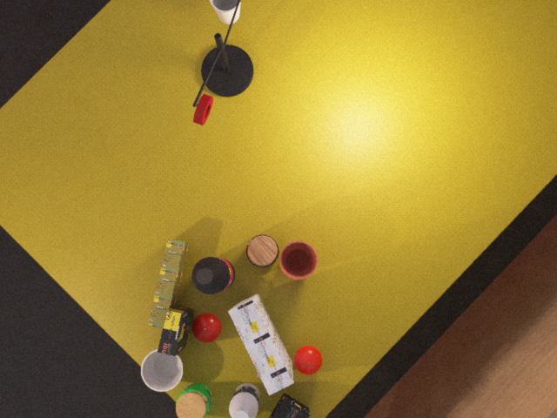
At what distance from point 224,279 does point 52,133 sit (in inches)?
22.59

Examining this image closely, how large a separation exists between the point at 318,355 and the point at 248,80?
0.65m

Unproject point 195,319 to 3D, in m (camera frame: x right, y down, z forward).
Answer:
(-0.185, 0.246, 1.580)

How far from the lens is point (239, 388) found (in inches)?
60.96

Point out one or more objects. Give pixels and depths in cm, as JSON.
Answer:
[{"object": "box", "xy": [168, 281], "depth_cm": 154.4}, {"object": "cup", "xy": [298, 259], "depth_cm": 162.5}]

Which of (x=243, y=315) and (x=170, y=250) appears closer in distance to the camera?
(x=243, y=315)

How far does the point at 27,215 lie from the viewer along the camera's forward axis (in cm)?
164.0

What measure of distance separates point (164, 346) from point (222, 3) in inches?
29.93

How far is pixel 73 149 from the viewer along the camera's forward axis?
65.04 inches

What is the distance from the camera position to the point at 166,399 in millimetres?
2419

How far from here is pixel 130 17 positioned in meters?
1.68

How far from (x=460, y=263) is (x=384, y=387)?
0.93 metres

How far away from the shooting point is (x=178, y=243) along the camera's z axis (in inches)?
61.04

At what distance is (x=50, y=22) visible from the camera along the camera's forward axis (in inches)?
99.48

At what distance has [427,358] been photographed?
2.35m

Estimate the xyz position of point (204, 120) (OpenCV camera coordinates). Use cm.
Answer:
(-15.7, -18.6, 149.3)

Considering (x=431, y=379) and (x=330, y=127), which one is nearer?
(x=330, y=127)

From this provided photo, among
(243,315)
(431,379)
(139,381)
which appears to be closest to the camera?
(243,315)
